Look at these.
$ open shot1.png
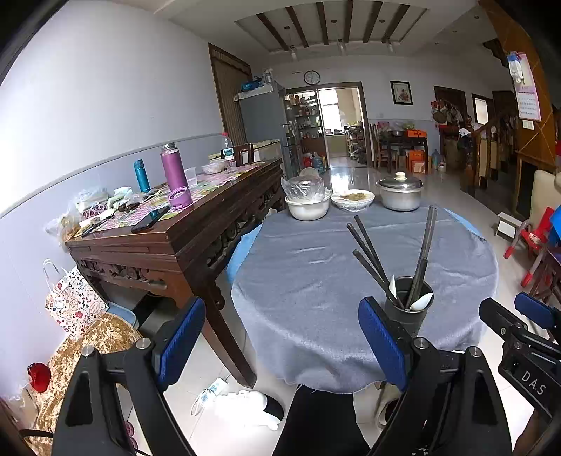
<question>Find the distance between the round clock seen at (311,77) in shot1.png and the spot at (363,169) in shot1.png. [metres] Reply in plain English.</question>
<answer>Close to 2.38 metres.</answer>
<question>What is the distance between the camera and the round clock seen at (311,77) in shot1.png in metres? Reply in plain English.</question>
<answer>Somewhere near 3.70 metres.</answer>
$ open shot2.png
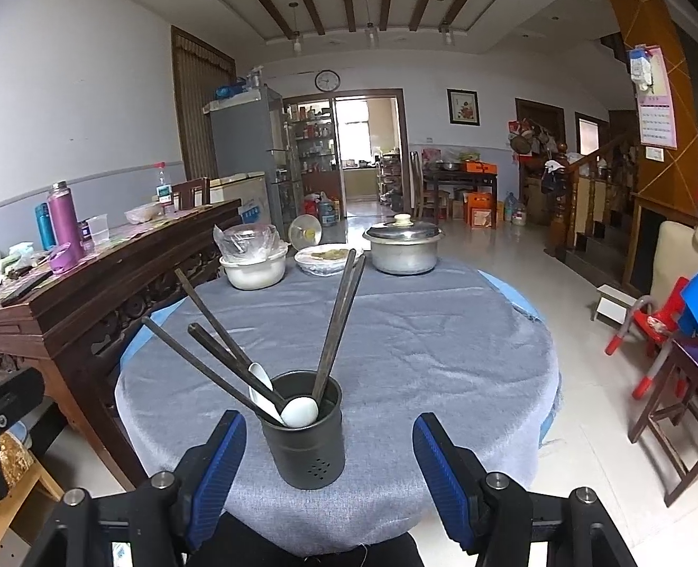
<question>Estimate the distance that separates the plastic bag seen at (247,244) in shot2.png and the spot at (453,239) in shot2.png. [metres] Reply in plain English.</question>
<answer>I'd say 3.07 metres.</answer>
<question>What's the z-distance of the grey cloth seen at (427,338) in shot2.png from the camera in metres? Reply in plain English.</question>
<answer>Depth: 0.53 metres.</answer>
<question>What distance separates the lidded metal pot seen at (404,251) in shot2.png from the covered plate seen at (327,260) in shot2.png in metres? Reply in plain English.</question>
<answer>That's roughly 0.23 metres.</answer>
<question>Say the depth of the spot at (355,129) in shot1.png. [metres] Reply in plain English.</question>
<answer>The spot at (355,129) in shot1.png sits about 4.33 metres away.</answer>
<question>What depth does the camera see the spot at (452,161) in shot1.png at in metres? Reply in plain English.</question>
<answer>I'd say 3.35 metres.</answer>
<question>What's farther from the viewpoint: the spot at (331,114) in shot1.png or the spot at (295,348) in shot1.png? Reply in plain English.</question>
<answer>My answer is the spot at (331,114) in shot1.png.</answer>
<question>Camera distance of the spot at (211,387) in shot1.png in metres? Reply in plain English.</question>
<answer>It's roughly 0.78 metres from the lens.</answer>
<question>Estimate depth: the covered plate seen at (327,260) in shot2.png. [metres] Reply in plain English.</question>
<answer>It's 0.90 metres away.</answer>
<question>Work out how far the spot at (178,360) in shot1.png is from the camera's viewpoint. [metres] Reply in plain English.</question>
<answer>The camera is 0.08 metres from the spot at (178,360) in shot1.png.</answer>
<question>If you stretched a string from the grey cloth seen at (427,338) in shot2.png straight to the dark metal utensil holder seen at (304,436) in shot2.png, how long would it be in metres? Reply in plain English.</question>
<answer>Straight line: 0.34 metres.</answer>
